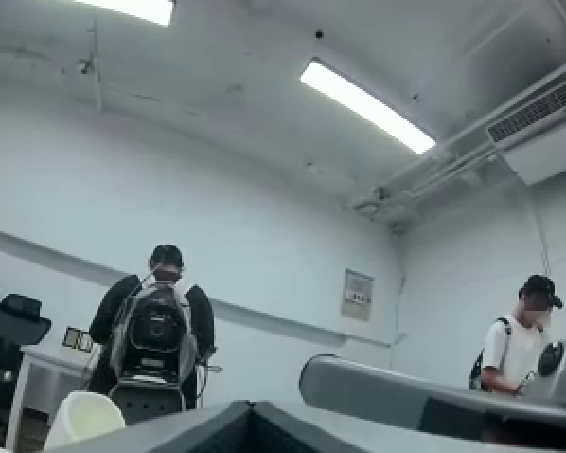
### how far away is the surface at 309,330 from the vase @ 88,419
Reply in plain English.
That's roughly 2.92 m.

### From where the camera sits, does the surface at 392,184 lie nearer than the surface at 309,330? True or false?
false

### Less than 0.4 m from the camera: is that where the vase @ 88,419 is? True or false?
true

